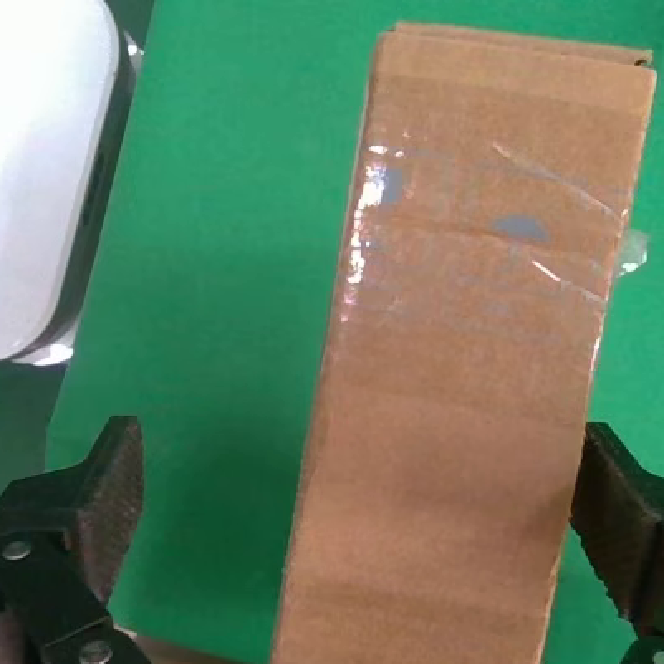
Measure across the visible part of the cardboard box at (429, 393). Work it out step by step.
Physical size: about 4.5 cm
Edges: (320, 374), (584, 420)
Apparent size = sqrt((584 - 320)^2 + (420 - 374)^2) = 268 px
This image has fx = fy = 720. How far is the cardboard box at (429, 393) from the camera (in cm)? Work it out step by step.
Depth = focal length * physical size / apparent size = 720 * 4.5 / 268 = 12.1 cm
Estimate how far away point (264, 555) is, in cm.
39.4
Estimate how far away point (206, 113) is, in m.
0.40
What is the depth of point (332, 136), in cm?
38.9
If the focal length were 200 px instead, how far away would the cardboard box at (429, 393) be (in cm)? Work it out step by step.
Depth = focal length * physical size / apparent size = 200 * 4.5 / 268 = 3.4 cm
